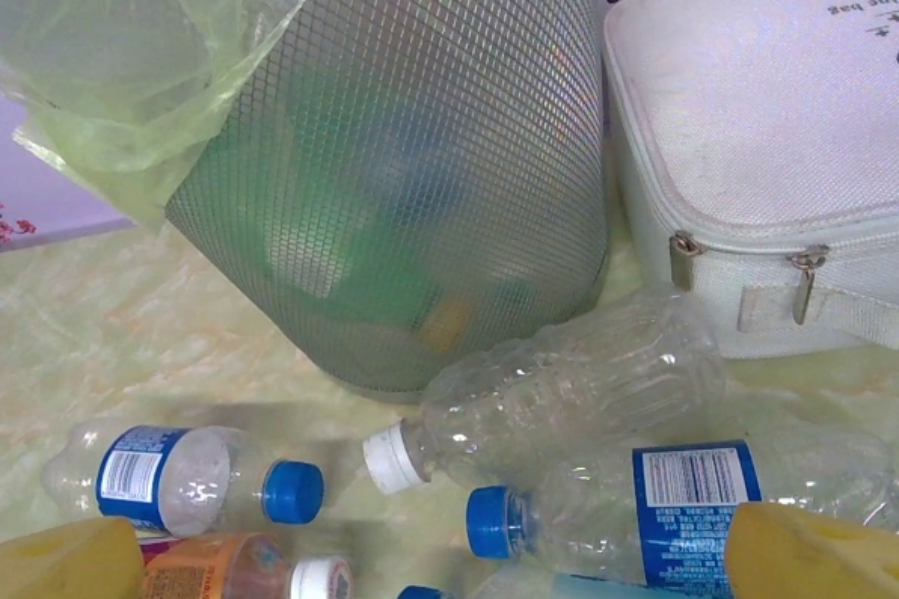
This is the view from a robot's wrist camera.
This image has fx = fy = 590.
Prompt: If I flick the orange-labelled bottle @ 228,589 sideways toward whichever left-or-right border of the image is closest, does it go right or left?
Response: left

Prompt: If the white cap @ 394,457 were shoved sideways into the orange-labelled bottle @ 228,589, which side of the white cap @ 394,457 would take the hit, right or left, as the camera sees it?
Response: left

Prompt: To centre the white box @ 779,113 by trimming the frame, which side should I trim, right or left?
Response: left

